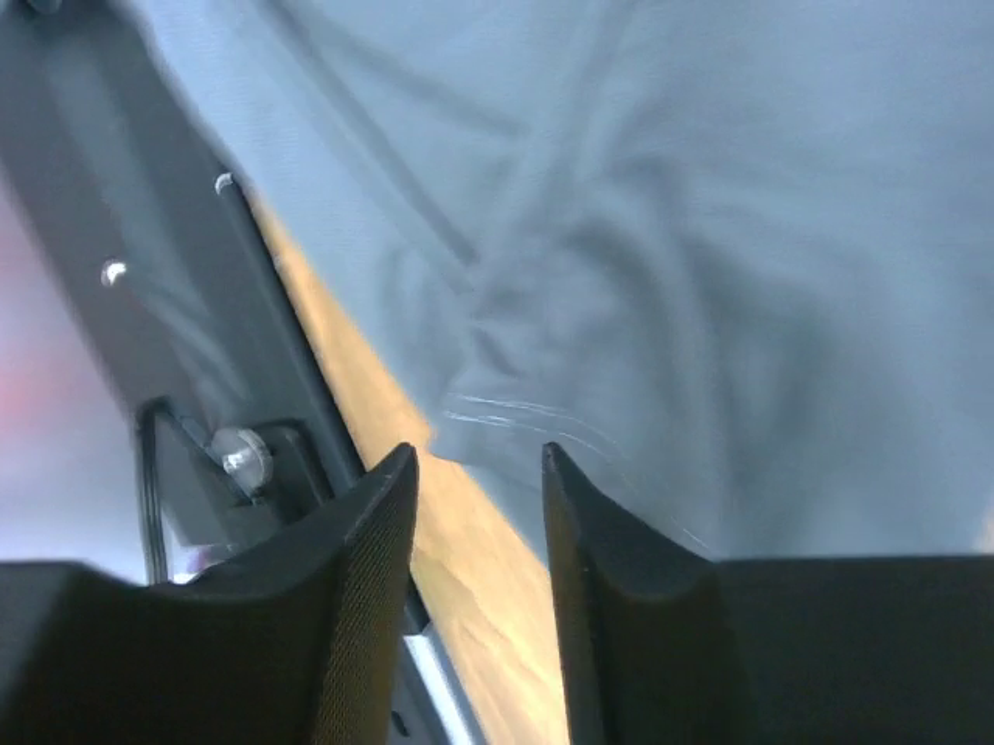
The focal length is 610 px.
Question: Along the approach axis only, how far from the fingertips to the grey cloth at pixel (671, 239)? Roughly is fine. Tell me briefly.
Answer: About 0.06 metres, forward only.

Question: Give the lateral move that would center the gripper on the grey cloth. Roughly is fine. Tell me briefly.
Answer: That's 0.05 metres to the right.

